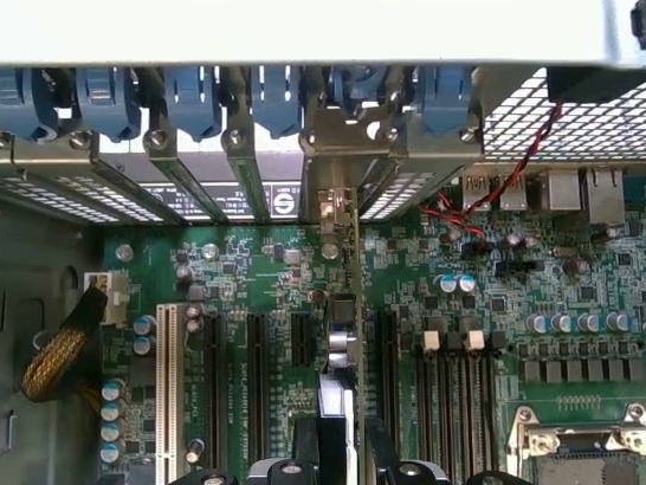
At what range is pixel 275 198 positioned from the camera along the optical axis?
0.182 meters

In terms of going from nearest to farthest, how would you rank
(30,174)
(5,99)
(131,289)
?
(5,99), (30,174), (131,289)

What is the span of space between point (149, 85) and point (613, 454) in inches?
10.12

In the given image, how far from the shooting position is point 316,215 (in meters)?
0.211

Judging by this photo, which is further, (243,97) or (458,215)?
(458,215)

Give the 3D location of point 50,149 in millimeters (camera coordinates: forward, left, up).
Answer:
(117, 70, 24)

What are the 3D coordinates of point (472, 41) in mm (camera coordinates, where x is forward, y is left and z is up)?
(83, -26, 35)

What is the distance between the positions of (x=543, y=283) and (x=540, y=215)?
3.4 cm

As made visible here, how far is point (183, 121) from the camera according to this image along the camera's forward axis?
0.110 m

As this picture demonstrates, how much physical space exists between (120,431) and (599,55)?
0.742 ft

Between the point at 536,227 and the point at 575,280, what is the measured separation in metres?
0.033

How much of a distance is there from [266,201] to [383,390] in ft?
0.342

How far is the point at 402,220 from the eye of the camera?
0.236 m

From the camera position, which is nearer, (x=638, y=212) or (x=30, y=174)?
(x=30, y=174)

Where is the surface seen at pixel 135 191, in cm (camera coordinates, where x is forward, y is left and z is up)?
(15.7, 6.4, 1.8)

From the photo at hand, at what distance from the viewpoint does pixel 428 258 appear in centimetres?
23.4

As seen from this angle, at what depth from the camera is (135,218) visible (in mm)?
203

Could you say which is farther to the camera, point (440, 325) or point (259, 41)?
point (440, 325)

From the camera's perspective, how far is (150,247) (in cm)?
22.6

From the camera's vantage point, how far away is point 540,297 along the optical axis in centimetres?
23.6

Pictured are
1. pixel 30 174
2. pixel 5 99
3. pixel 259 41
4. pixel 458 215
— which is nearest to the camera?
pixel 259 41

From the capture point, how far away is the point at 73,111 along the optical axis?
0.119 metres
